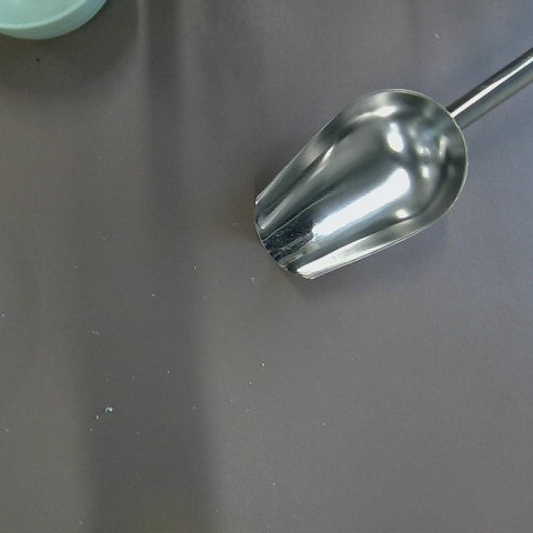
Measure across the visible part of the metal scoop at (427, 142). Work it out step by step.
Actual span: about 8.1 cm
Endpoints: (388, 90), (461, 187)
Span in the image = sqrt((461 - 388)^2 + (187 - 90)^2) = 121 px
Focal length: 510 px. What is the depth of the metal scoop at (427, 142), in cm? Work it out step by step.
Distance = focal length * actual span / span in the image = 510 * 8.1 / 121 = 34.1 cm
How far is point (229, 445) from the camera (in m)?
0.38
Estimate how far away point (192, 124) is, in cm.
38.8
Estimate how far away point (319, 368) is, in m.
0.38
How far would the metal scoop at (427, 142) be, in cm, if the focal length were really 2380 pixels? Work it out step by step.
Distance = focal length * actual span / span in the image = 2380 * 8.1 / 121 = 159.3 cm
